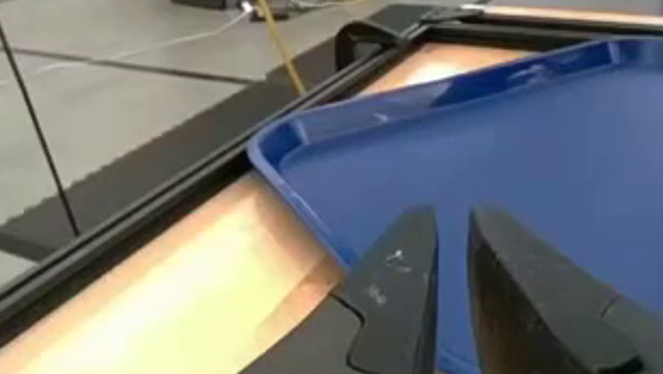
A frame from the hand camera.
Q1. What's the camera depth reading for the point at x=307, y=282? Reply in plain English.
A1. I'd estimate 40.5 cm.

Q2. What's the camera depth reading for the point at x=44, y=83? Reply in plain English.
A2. I'd estimate 341.5 cm.

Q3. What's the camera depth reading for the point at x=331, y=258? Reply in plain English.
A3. I'd estimate 42.5 cm.

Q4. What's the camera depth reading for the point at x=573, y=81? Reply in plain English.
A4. I'd estimate 63.9 cm.

